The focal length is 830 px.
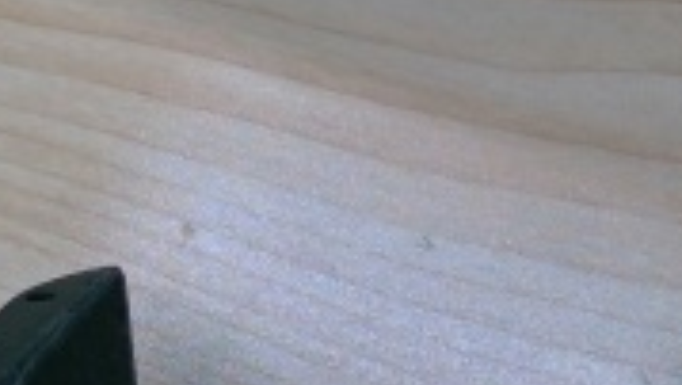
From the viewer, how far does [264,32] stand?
0.138 m

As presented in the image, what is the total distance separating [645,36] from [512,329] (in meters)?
0.058

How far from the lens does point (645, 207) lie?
0.116 metres

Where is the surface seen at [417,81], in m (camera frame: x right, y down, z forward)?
(0.012, -0.017, 0.131)

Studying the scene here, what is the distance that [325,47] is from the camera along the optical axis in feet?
0.445

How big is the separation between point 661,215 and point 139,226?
0.074 meters

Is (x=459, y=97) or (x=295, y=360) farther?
(x=459, y=97)

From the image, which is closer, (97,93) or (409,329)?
(409,329)

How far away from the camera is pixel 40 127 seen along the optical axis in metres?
0.129

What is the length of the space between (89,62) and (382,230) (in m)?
0.056

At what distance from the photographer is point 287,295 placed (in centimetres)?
11.1

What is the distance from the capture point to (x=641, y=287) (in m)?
0.109

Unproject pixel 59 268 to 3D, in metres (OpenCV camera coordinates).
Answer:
(-0.038, 0.011, 0.115)

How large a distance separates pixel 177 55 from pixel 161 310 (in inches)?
1.77

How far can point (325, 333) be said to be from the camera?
10.8 centimetres

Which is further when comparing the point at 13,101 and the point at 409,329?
the point at 13,101

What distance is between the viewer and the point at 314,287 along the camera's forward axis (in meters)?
0.111

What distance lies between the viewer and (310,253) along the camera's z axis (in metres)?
0.115

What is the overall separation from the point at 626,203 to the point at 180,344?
6.5cm

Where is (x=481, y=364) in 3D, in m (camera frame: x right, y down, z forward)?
(0.018, 0.022, 0.104)

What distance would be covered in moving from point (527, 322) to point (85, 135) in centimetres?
7.1
